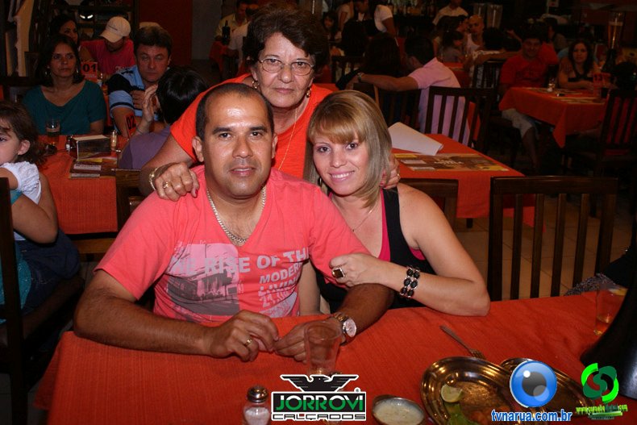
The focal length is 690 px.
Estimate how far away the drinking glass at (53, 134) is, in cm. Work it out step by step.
Edges: (52, 118), (52, 146)
True size ≈ 11.4 cm
Size in pixels = 146 - 118 = 28 px
Depth = focal length · true size / size in pixels = 690 · 11.4 / 28 = 280.9 cm
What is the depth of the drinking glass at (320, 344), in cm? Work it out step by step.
Edges: (322, 320), (322, 375)
True size ≈ 9.9 cm
Size in pixels = 375 - 320 = 55 px
Depth = focal length · true size / size in pixels = 690 · 9.9 / 55 = 124.2 cm
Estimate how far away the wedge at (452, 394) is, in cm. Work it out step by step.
Edges: (440, 393), (462, 393)
True size ≈ 3.8 cm
Size in pixels = 462 - 440 = 22 px
Depth = focal length · true size / size in pixels = 690 · 3.8 / 22 = 119.2 cm
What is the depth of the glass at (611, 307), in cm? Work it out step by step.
Edges: (616, 286), (598, 335)
True size ≈ 11.3 cm
Size in pixels = √((616 - 598)² + (335 - 286)²) = 52 px
Depth = focal length · true size / size in pixels = 690 · 11.3 / 52 = 149.9 cm
